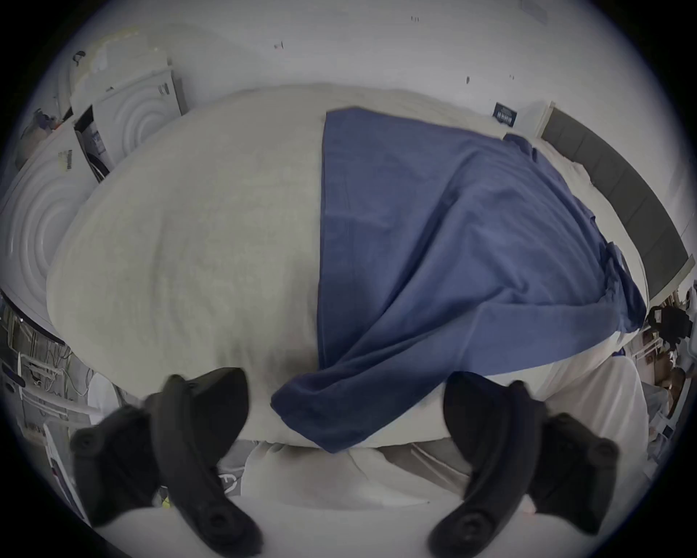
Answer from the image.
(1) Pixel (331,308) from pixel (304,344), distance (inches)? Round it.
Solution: 1 inch
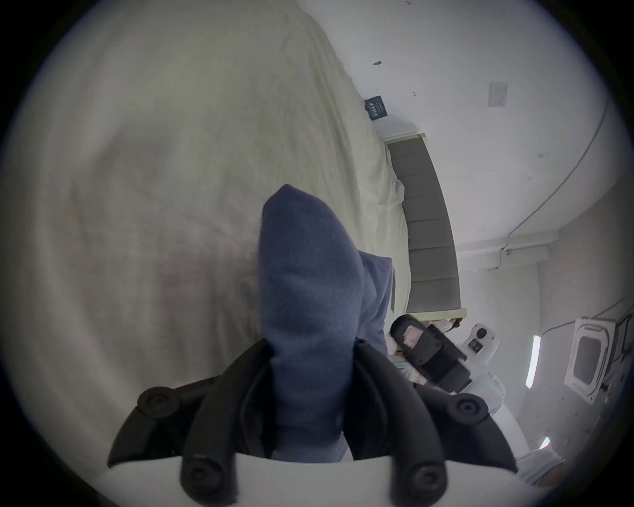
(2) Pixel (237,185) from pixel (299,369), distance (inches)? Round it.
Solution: 4 inches
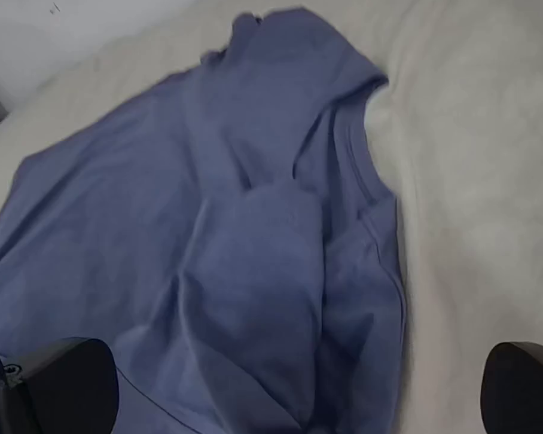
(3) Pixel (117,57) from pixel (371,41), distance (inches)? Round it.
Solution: 33 inches
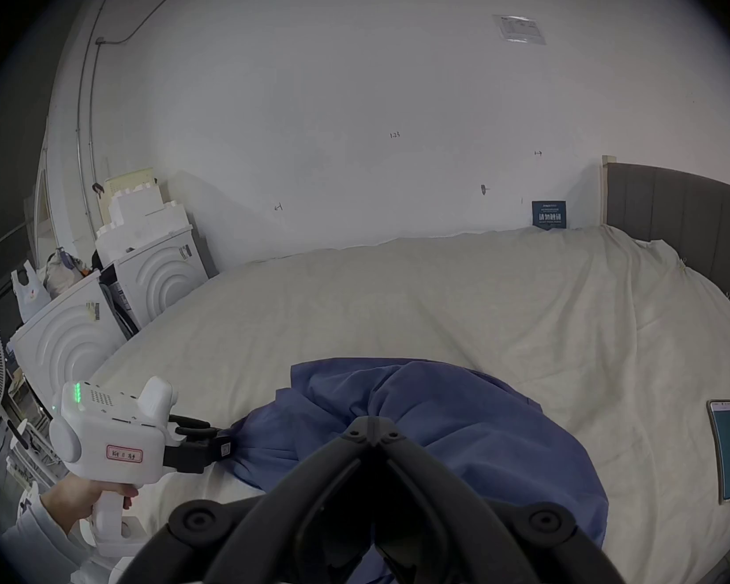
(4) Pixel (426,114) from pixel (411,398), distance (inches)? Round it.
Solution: 42 inches
